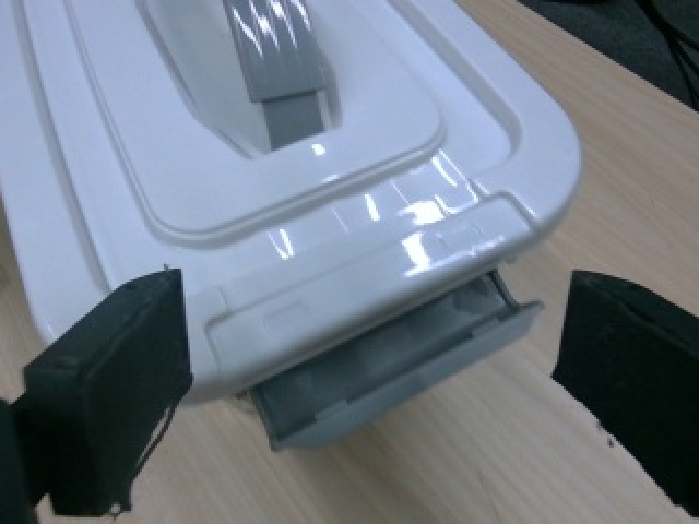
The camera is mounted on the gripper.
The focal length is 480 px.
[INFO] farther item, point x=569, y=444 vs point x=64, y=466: point x=569, y=444
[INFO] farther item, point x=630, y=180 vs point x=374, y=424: point x=630, y=180
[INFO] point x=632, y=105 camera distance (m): 0.354
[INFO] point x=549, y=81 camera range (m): 0.365
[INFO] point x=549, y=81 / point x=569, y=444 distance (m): 0.266
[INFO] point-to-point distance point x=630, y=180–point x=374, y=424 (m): 0.234
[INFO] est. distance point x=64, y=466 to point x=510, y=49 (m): 0.413
